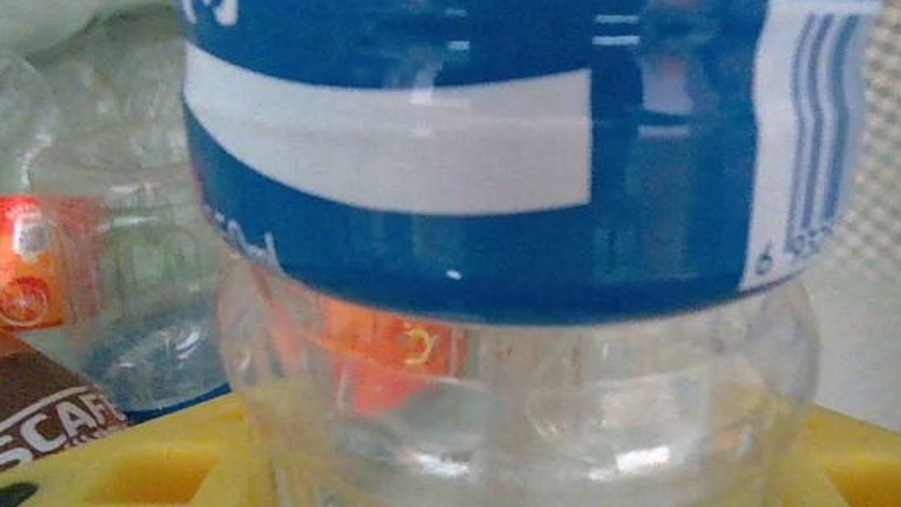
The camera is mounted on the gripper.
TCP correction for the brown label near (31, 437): 10.9 centimetres left / 4.8 centimetres down.
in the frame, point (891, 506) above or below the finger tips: Below.
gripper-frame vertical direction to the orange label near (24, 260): Down.
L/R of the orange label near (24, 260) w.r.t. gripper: Left.
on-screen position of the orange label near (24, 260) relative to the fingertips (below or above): Above.
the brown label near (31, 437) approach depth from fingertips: 3.7 centimetres.
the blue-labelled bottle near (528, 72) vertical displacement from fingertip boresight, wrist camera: 5.5 centimetres up.
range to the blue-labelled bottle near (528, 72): 5.4 centimetres.
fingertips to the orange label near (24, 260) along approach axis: 9.4 centimetres.
